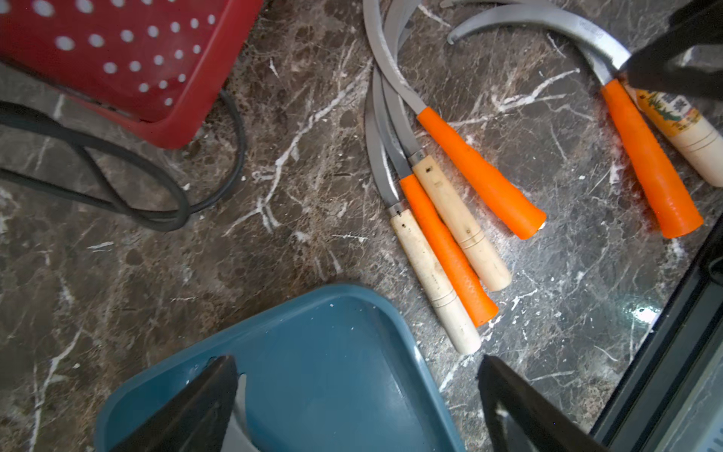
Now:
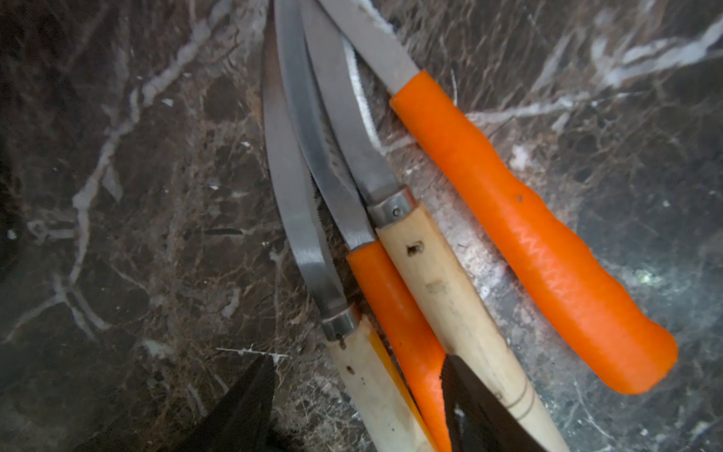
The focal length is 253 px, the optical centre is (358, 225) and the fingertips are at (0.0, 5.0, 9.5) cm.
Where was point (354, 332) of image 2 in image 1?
[404, 211]
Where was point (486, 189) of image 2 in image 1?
[455, 148]
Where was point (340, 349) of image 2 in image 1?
[399, 217]
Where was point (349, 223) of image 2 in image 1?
[401, 167]
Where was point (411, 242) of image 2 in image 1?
[427, 167]
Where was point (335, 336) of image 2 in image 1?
[396, 213]
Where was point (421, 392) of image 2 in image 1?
[434, 242]
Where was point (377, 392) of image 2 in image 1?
[416, 235]
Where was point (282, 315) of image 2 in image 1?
[366, 215]
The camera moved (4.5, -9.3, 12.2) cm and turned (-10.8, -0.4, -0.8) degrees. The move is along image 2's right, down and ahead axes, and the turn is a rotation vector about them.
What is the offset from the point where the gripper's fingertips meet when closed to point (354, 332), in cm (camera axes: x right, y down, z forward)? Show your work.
Same point in image 1: (404, 211)
Lens distortion: small
Without the rotation = (404, 211) rotated by (10.8, 0.4, 0.8) degrees = (408, 163)
Disparity in y = 163 - 332 = -169 px
Pixels from centre = 163 - 225 = -62 px
Depth = (focal length · move down - pixels from centre · move ahead) / disparity = (253 · (-9.3) - (-62) · 12.2) / (-169) = (-2352.9 - (-756.4)) / (-169) = -1596.5 / (-169) = 9.4 cm
Right of the camera ≈ -0.1 cm
Down from the camera ≈ 3.7 cm
From the fingertips = (right, down, depth) - fingertips = (-0.1, 3.7, 9.4) - (0.0, 5.0, 9.5) = (-0.1, -1.3, -0.1) cm
Would the fingertips close on that exact spot? maybe
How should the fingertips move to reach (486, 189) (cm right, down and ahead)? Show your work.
Same point in image 1: (455, 148)
Lens distortion: small, but non-square pixels can throw off triangulation
Depth by eye ≈ 8.8 cm
Right of the camera = (x - centre x) · depth / focal length = (486 - 358) · 8.8 / 253 = 4.5 cm
Down from the camera = (y - centre y) · depth / focal length = (189 - 225) · 8.8 / 253 = -1.3 cm
From the fingertips = (right, down, depth) - fingertips = (4.5, -1.3, 8.8) - (0.0, 5.0, 9.5) = (4.5, -6.3, -0.7) cm
Would the fingertips close on that exact spot? no
